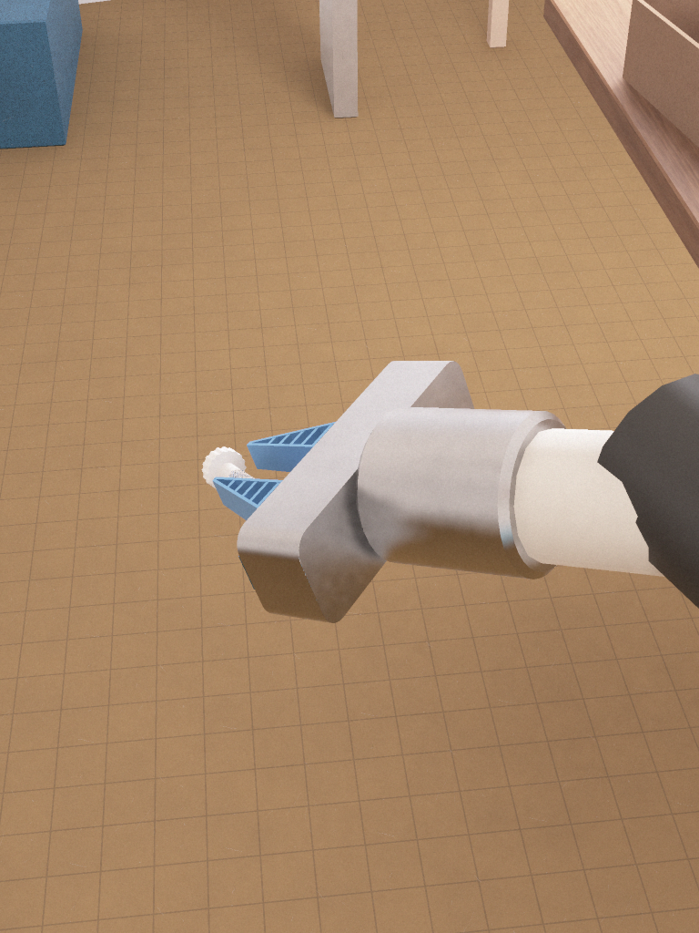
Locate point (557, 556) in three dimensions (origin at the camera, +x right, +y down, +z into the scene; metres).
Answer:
(0.075, 0.032, 0.455)

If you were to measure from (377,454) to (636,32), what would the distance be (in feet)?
2.621

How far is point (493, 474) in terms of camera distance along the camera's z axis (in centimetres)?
45.1

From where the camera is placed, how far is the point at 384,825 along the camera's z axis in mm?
1337

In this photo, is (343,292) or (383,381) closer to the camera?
(383,381)

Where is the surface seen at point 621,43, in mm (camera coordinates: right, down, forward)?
(267, -416, 1245)

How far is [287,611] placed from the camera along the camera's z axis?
49.0 cm

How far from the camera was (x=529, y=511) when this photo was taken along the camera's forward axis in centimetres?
45.0

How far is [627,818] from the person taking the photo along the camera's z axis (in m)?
1.340

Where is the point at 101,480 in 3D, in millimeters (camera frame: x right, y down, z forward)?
(-348, 20, 1776)

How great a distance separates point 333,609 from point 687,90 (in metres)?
0.753

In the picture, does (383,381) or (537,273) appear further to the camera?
(537,273)

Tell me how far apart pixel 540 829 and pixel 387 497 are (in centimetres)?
94.9

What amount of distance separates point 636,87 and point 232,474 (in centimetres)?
76.1

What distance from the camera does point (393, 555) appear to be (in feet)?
1.621

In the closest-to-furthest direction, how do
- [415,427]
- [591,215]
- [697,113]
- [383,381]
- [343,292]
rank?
[415,427] < [383,381] < [697,113] < [343,292] < [591,215]

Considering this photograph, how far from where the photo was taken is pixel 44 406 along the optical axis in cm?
191.0

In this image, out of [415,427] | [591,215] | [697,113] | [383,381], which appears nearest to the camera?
[415,427]

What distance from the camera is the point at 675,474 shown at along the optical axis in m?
0.412

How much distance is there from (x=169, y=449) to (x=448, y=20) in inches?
68.34

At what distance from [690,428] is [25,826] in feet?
3.617

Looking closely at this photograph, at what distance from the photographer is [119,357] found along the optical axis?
200.7 cm
